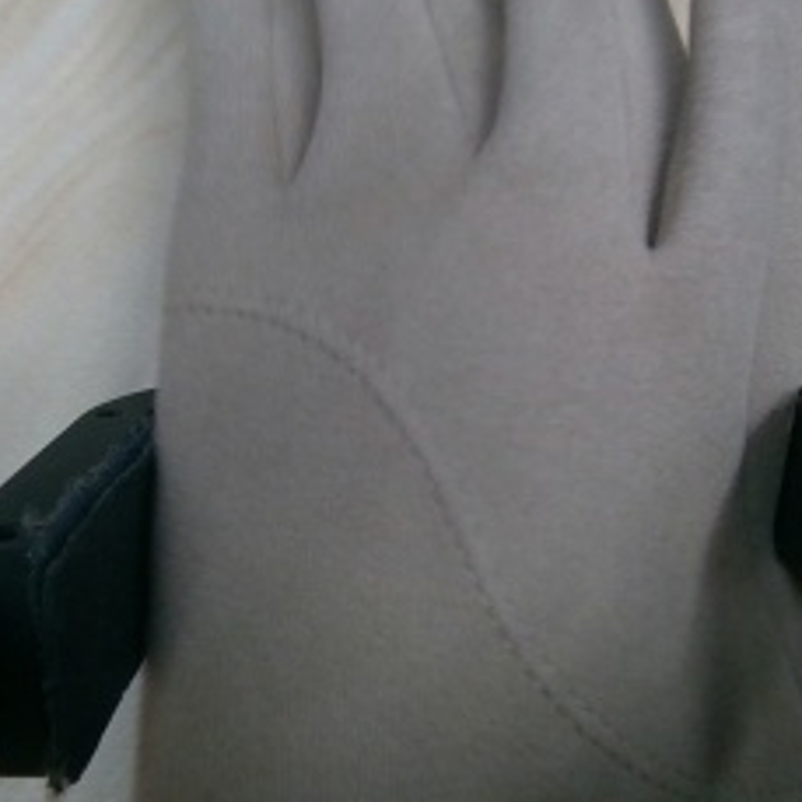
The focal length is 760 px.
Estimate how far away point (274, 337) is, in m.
0.095
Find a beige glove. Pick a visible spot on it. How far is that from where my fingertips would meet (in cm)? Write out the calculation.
Where the fingertips would meet: pixel (485, 432), depth: about 11.4 cm
Beige glove: pixel (495, 271), depth: about 9.7 cm
Forward = object depth - fingertip depth = 9.7 - 11.4 = -1.7 cm
Right of the fingertips: about 0.0 cm
Down from the fingertips: about -2.2 cm
Distance = sqrt(forward^2 + right^2 + down^2) = sqrt((-1.7)^2 + 0.0^2 + (-2.2)^2) = 2.8 cm
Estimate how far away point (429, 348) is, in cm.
9.3
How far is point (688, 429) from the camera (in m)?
0.093
